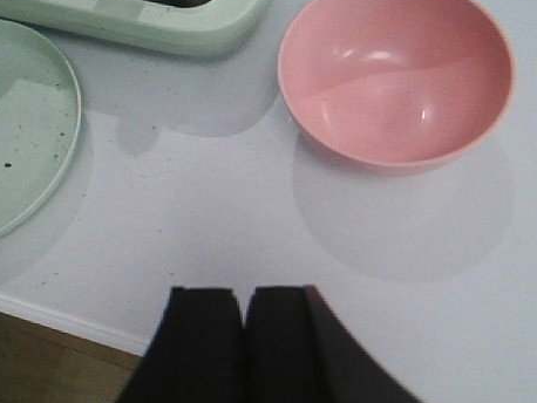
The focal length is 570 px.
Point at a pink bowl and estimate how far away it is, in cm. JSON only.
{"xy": [395, 66], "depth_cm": 38.0}
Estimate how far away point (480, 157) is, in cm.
37.1
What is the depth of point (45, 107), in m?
0.412
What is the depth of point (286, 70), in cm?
34.0
